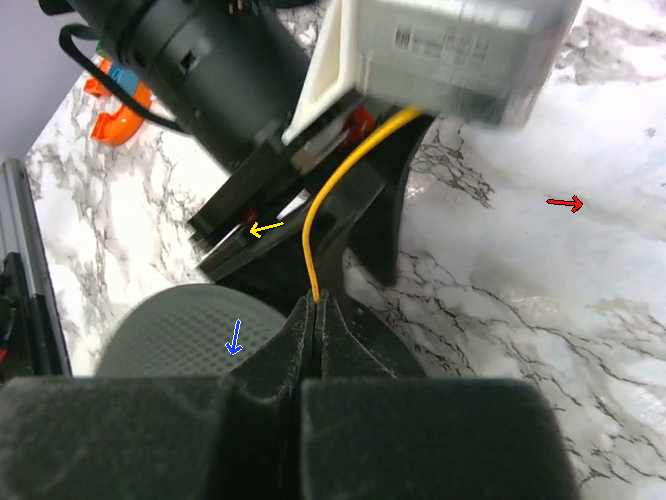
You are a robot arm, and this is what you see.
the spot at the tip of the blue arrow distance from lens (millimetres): 183
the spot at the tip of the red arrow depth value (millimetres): 206
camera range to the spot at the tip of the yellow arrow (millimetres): 157
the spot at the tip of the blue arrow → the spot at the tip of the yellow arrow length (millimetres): 60
